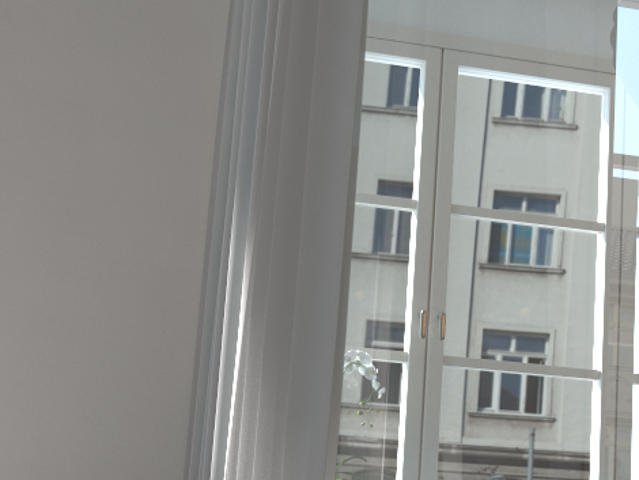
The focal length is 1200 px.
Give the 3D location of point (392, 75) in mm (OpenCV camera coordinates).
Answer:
(86, -192, 1429)

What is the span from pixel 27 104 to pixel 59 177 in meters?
0.20

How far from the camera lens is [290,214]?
4.00 feet

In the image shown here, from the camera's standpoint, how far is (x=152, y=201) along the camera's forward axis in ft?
9.87

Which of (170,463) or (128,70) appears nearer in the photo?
(170,463)

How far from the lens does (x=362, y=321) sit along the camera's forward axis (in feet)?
4.74

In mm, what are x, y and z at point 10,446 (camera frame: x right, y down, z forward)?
(-718, 482, 2817)

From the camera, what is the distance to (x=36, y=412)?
2.84 metres

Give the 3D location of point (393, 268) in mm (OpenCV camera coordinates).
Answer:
(80, 31, 1299)

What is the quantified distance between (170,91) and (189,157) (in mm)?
174

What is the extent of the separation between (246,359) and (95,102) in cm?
197

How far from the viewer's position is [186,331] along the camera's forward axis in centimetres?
295

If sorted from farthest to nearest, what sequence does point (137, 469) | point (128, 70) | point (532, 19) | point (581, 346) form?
point (128, 70)
point (137, 469)
point (532, 19)
point (581, 346)

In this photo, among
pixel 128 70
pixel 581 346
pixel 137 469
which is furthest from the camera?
pixel 128 70

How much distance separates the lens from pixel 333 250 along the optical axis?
120 centimetres

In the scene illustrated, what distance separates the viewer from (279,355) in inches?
46.5

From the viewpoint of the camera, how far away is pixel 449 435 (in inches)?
39.2

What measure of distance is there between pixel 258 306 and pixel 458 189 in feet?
0.84

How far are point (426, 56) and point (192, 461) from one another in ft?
4.30

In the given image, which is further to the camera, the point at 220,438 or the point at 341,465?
the point at 220,438

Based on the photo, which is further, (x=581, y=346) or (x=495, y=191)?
(x=495, y=191)

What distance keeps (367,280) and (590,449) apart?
76 cm

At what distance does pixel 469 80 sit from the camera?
1.07 metres
